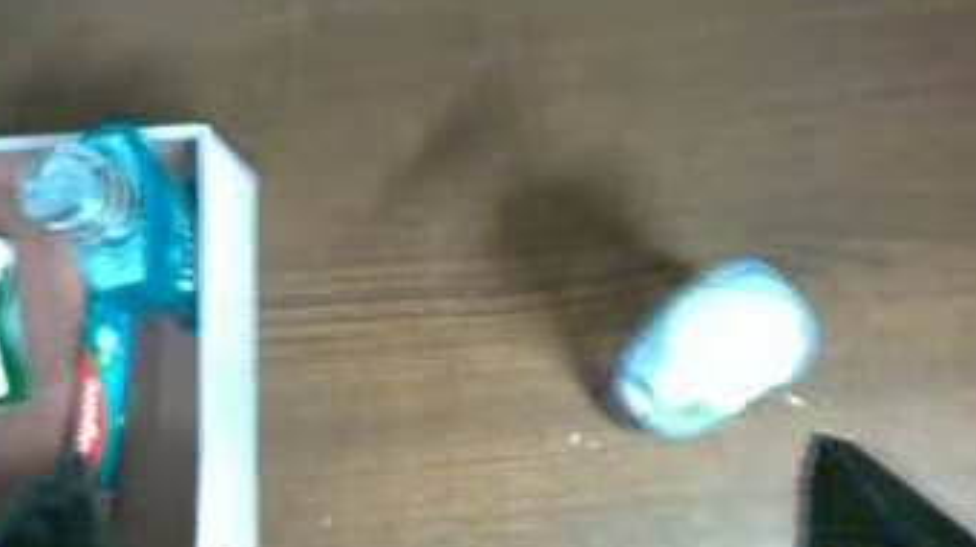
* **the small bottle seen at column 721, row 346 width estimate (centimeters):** 5
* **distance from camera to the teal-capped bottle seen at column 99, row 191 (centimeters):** 32
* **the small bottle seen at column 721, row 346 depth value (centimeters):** 31
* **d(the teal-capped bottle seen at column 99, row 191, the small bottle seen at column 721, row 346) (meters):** 0.22
